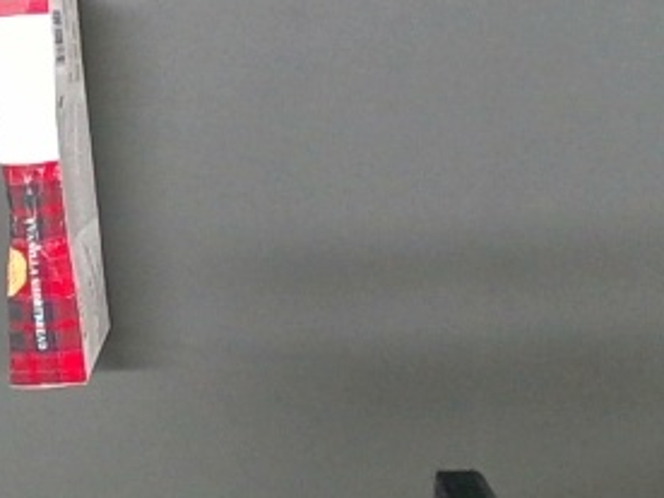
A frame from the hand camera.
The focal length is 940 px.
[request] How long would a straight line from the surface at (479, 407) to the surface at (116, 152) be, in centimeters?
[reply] The distance is about 26.7 centimeters.
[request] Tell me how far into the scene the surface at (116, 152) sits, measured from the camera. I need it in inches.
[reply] Roughly 20.4 inches.
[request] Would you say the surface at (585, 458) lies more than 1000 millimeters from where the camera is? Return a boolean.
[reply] false
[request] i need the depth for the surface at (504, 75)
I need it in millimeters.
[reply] 533 millimeters from the camera.
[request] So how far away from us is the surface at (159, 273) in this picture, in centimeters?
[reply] It's roughly 54.1 centimeters from the lens.
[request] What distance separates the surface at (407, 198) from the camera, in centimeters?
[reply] It's roughly 54.6 centimeters from the lens.
